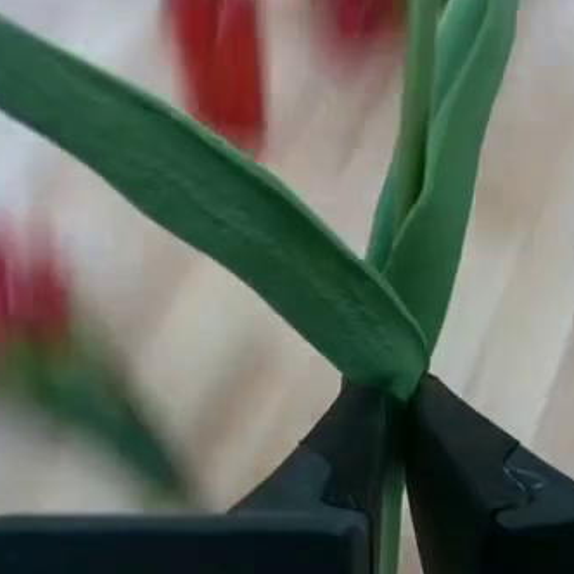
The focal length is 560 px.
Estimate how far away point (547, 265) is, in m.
0.361
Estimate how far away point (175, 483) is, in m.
0.296
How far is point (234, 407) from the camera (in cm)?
31.4
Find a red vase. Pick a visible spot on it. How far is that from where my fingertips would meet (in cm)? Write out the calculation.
Where the fingertips would meet: pixel (394, 397), depth ≈ 11.0 cm
Red vase: pixel (216, 16), depth ≈ 28.6 cm
Forward = object depth − fingertip depth = 28.6 − 11.0 = 17.6 cm
Right of the fingertips ≈ -7.4 cm
Down from the fingertips ≈ -16.4 cm
Distance = √(forward² + right² + down²) = √(17.6² + (-7.4)² + (-16.4)²) = 25.2 cm
